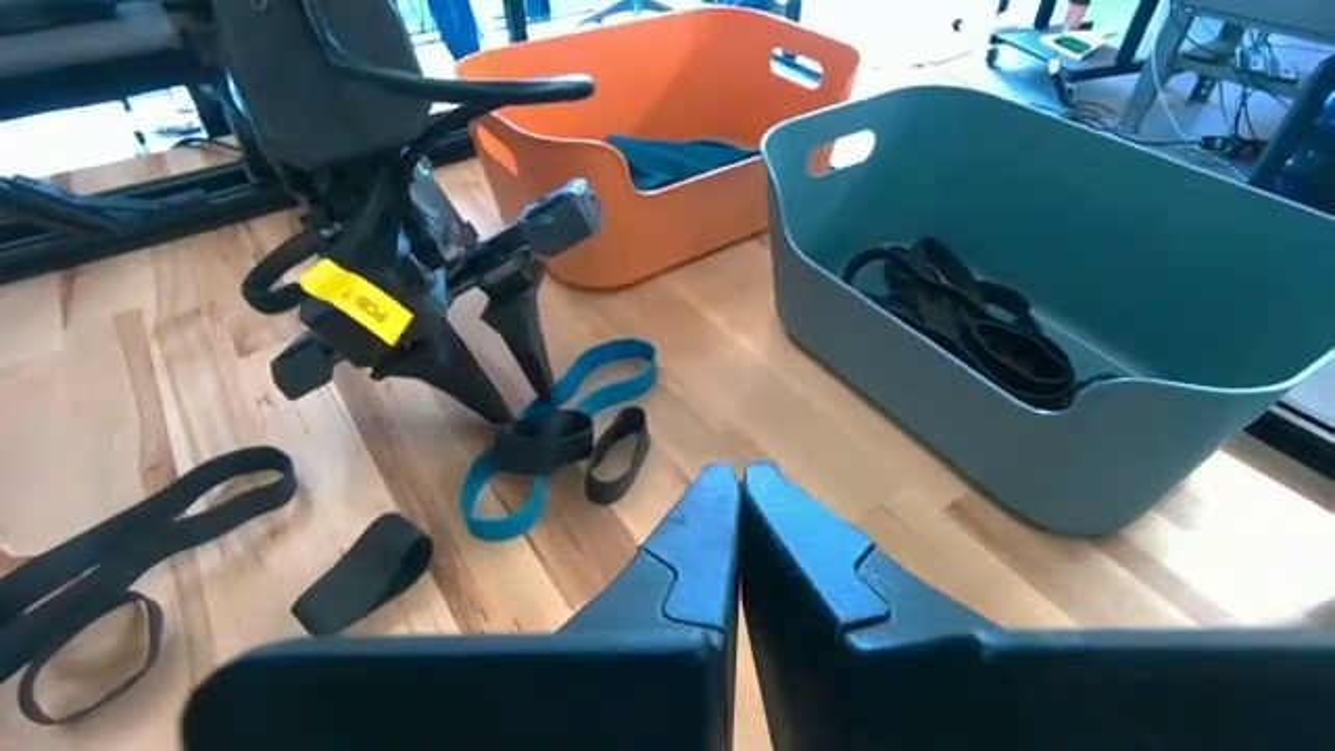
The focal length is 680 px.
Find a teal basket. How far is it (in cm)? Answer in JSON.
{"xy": [1171, 268], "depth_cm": 38.2}
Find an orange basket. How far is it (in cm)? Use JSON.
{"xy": [693, 82], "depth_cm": 60.9}
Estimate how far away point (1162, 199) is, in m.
0.374
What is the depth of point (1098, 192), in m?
0.401
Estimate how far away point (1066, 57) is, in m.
3.025
